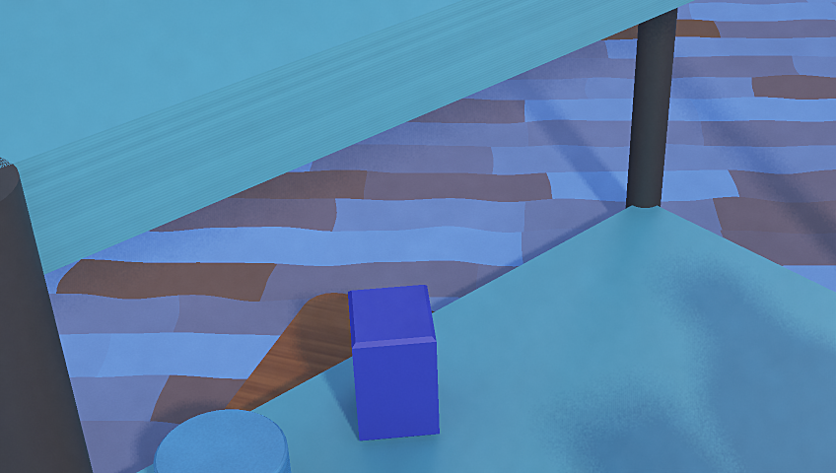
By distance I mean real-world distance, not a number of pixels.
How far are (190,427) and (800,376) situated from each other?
220 millimetres

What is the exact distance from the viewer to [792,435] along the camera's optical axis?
0.416 metres

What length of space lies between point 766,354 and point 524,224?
0.148 m

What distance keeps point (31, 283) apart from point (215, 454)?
0.832 feet

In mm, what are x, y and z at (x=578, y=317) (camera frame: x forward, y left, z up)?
(477, -63, -32)

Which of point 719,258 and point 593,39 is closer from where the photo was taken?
point 593,39

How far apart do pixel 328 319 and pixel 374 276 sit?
3.7 centimetres

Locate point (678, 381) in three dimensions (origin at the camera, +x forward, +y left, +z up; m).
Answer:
(0.442, -0.096, -0.053)

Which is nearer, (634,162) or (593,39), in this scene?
(593,39)

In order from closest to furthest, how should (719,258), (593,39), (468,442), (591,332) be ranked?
1. (593,39)
2. (468,442)
3. (591,332)
4. (719,258)

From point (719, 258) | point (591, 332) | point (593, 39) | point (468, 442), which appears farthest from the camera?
point (719, 258)

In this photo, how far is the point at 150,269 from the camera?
54.6 centimetres

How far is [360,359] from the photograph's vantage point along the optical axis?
40.0cm

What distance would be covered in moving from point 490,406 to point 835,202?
0.235 metres

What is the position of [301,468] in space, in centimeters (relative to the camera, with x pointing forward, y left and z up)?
(41.1, 4.0, -7.9)

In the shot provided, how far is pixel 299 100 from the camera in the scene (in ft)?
0.541

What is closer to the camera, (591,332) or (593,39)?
(593,39)

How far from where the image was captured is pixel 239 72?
0.522 feet

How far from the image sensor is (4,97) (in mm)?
155

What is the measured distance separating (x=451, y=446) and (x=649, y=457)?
68mm

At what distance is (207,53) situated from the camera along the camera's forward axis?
0.165m

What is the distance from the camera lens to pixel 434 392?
411 millimetres

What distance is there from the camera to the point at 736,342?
18.12 inches
